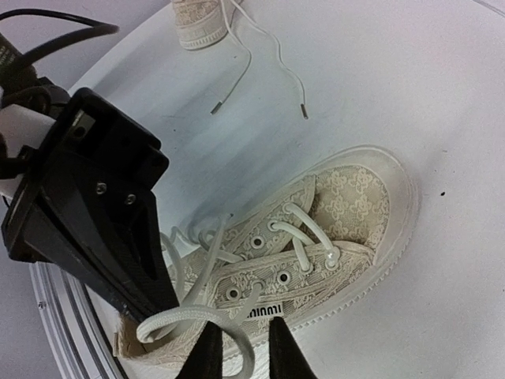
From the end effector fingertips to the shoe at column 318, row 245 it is 0.08 m.
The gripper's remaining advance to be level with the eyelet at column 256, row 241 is 0.08 m.
